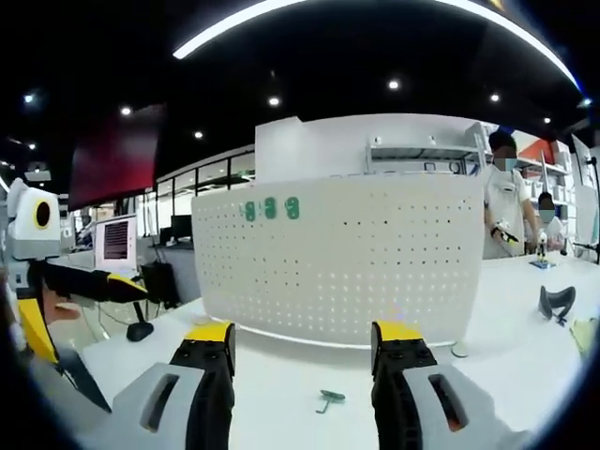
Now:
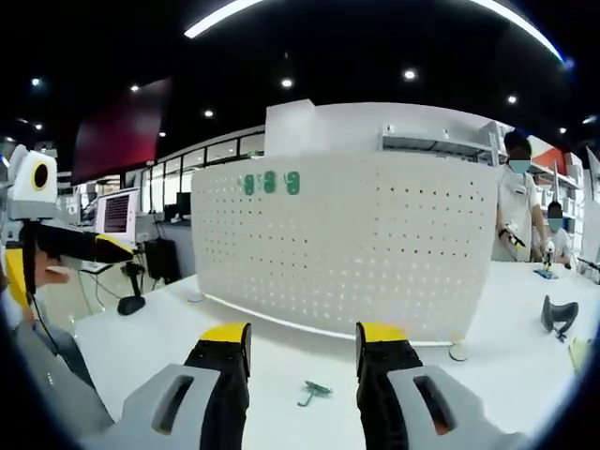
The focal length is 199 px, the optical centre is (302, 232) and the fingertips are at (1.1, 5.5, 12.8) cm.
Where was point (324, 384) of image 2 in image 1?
[337, 391]
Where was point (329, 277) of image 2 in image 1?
[331, 293]
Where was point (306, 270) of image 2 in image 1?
[309, 288]
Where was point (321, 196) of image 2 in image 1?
[319, 219]
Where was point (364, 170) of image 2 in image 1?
[358, 192]
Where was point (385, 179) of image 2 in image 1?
[378, 199]
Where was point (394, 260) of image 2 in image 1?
[391, 272]
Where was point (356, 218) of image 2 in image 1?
[353, 237]
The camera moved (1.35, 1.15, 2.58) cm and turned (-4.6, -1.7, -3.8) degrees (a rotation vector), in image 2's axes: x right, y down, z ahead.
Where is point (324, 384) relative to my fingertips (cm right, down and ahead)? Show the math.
Same point in image 1: (337, 391)
Lens distortion: too large to triangulate
Depth ≈ 25.1 cm
Right of the camera ≈ 3.4 cm
Down from the camera ≈ 24.6 cm
Offset = (right, down, depth) - fingertips = (3.4, 24.6, 25.1) - (1.1, 5.5, 12.8) = (2.3, 19.1, 12.3) cm
Between the fingers? no
